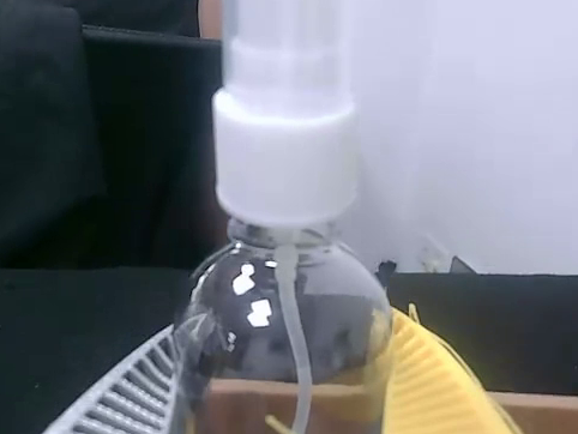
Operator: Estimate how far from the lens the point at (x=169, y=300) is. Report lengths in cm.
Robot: 33.3 centimetres
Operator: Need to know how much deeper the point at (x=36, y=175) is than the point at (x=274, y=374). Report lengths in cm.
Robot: 33.1 centimetres
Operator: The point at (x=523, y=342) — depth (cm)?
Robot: 33.2 centimetres
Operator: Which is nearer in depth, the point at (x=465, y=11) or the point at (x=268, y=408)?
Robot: the point at (x=268, y=408)
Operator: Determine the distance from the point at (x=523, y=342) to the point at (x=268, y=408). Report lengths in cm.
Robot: 28.4 centimetres
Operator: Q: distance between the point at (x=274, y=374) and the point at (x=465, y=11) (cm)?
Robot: 129.2 centimetres
